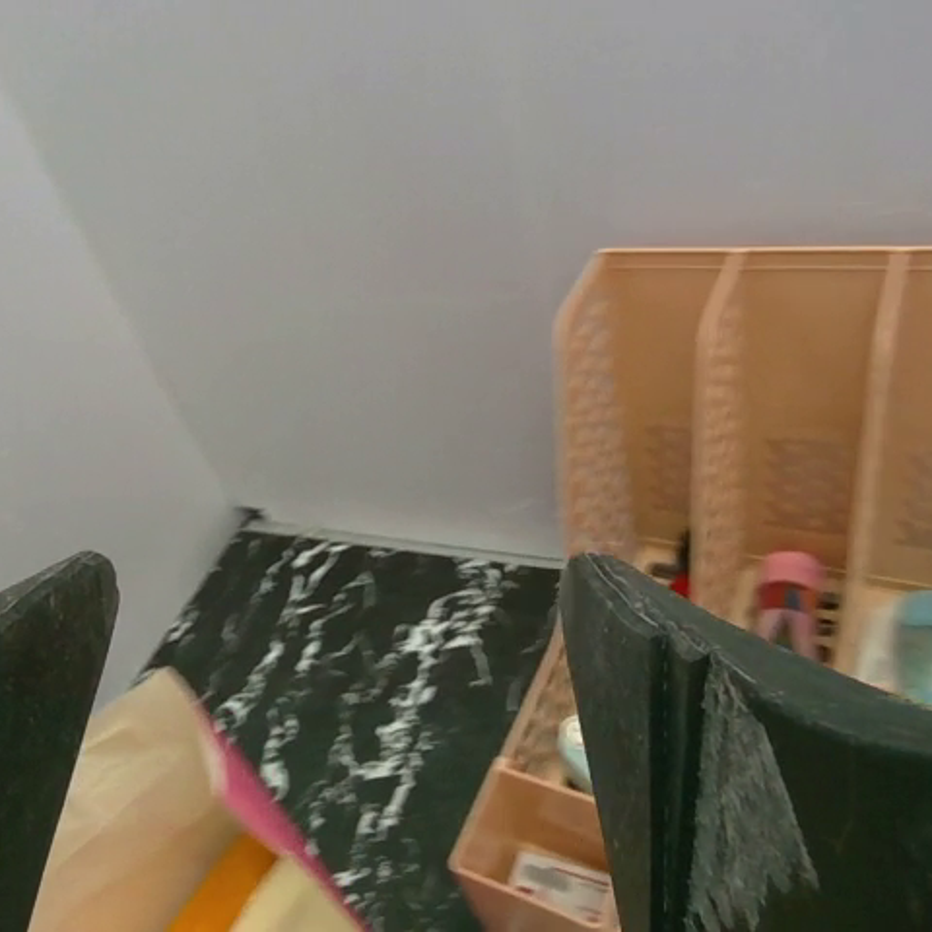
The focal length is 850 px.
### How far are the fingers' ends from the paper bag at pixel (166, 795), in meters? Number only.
0.28

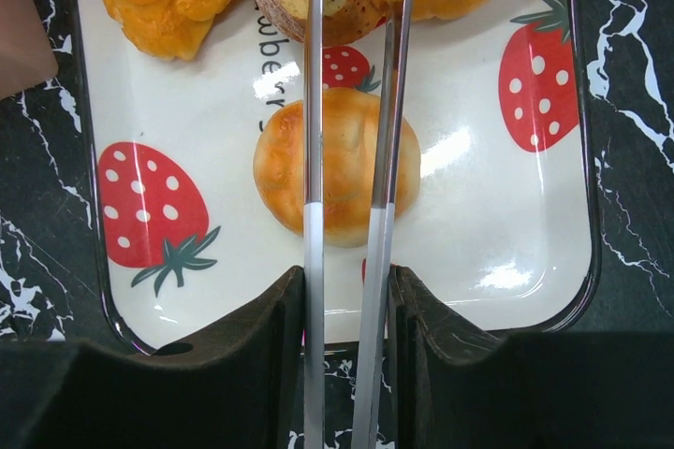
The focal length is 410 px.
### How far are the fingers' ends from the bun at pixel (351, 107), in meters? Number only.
0.08

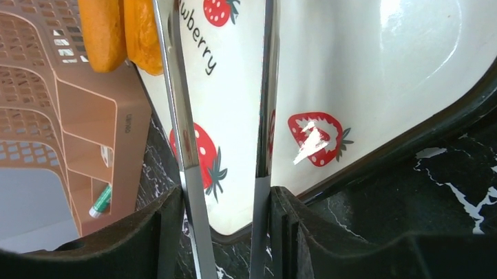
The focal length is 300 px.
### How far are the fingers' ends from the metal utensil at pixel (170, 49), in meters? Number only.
0.07

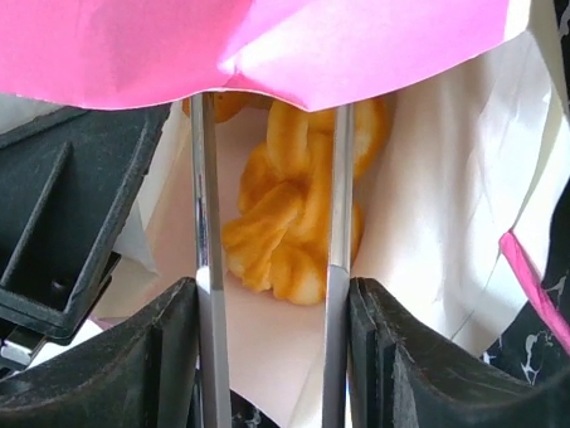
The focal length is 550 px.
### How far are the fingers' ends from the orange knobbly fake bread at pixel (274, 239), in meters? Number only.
0.09

